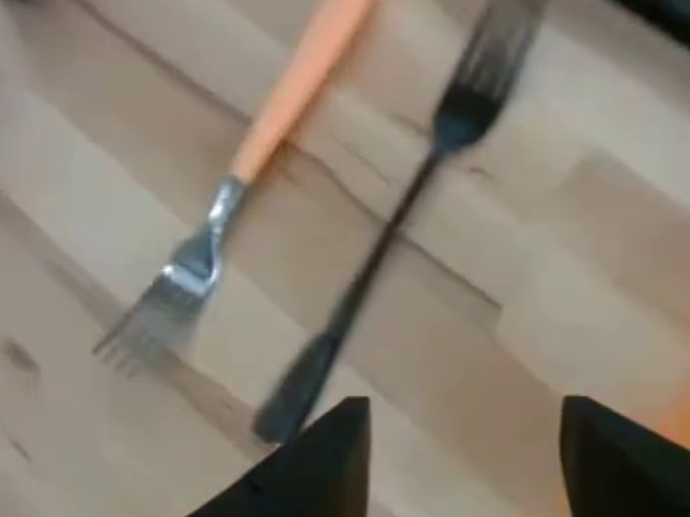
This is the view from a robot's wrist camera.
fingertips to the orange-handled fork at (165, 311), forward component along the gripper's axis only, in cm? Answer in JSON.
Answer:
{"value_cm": 16.5}
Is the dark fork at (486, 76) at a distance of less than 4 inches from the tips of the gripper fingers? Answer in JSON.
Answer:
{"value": false}
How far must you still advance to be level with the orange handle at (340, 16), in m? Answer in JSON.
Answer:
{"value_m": 0.207}
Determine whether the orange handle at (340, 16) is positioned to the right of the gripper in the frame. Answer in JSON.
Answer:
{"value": false}
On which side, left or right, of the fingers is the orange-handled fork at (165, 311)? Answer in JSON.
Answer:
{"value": "left"}
